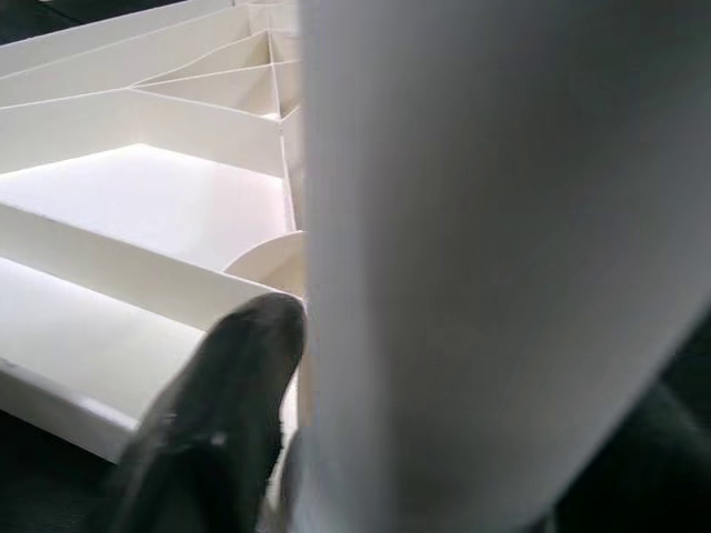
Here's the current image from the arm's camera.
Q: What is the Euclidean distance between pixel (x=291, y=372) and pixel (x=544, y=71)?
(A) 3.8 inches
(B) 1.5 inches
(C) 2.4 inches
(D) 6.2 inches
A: (C) 2.4 inches
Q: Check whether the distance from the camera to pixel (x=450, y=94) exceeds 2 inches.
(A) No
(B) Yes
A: (B) Yes
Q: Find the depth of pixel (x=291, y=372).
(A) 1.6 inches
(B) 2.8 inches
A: (B) 2.8 inches
